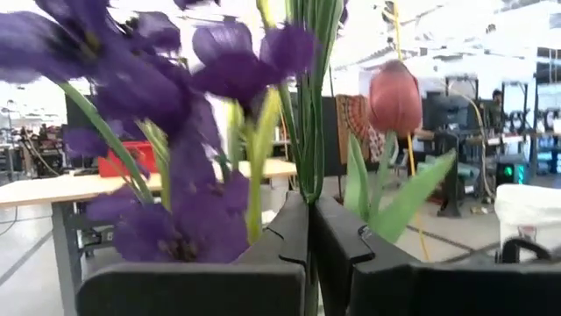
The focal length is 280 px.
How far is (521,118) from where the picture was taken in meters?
4.19

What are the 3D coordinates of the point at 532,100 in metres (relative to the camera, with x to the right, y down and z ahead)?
(3.723, -0.899, 4.191)

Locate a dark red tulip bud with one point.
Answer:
[395,96]

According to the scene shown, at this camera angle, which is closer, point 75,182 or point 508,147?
point 75,182

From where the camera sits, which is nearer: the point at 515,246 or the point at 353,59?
the point at 515,246

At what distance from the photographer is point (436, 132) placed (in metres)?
3.72

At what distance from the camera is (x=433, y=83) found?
424.8 centimetres

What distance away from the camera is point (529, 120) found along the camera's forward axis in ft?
13.75

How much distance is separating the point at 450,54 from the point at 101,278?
202.27 inches

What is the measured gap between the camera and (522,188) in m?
2.03

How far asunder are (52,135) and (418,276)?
5.47 metres

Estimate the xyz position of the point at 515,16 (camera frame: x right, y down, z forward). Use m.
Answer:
(3.349, -2.076, 4.043)

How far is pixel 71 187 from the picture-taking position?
59.40 inches

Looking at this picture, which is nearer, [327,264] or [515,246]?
[327,264]

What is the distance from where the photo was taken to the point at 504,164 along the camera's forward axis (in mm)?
3915

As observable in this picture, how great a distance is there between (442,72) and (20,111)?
634.4cm

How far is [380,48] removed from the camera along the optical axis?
421.0cm

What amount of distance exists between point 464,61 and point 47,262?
5585mm
